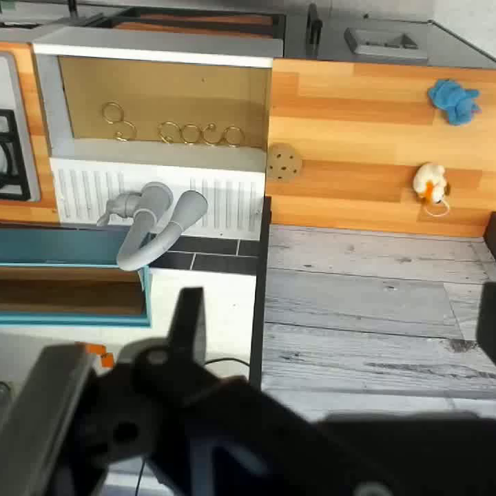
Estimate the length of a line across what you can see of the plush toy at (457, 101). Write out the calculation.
True size: about 7.0 cm
Opposite edges: (437, 80), (472, 116)
Size in pixels = sqrt((472 - 437)^2 + (116 - 80)^2) = 50 px
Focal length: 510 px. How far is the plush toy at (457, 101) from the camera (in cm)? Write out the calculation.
Depth = focal length * true size / size in pixels = 510 * 7.0 / 50 = 71.4 cm
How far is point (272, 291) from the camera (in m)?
0.699
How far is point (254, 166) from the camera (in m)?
0.796
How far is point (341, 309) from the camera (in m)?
0.677
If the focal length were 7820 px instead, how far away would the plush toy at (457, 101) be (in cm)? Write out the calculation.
Depth = focal length * true size / size in pixels = 7820 * 7.0 / 50 = 1094.8 cm
